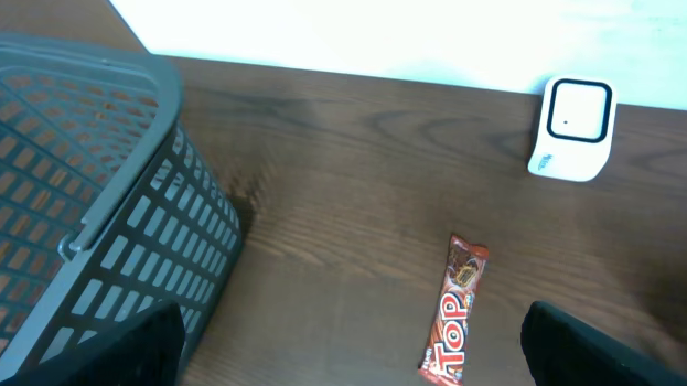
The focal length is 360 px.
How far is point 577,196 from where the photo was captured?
0.49m

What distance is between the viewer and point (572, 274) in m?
0.45

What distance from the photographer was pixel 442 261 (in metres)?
0.48

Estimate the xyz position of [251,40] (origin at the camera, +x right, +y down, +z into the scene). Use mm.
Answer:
(-168, -281, 660)

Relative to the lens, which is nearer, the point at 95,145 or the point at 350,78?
the point at 95,145

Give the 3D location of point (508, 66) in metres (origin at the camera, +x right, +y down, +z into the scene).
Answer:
(0.258, -0.197, 0.552)

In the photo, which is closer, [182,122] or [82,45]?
[82,45]

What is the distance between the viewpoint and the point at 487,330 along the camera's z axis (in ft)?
1.41

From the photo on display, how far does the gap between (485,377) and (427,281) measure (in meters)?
0.13

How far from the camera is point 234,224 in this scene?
480 mm

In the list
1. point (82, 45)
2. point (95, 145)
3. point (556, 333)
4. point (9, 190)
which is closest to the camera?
point (556, 333)

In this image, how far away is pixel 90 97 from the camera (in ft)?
1.28

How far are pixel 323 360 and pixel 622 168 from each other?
491mm

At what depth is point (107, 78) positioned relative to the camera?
0.35m

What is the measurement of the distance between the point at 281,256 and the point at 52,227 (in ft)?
1.01

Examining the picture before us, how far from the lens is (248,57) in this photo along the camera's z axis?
702mm

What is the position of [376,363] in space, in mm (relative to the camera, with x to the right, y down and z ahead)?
(40, 207, 433)

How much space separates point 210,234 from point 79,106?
212 millimetres

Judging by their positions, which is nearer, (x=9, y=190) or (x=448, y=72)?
(x=9, y=190)

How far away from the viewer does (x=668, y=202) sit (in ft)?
1.53

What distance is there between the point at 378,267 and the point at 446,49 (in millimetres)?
352

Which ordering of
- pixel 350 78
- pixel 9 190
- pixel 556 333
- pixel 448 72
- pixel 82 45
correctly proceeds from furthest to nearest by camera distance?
pixel 350 78 > pixel 448 72 > pixel 9 190 > pixel 82 45 > pixel 556 333

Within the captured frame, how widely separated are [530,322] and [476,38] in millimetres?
528
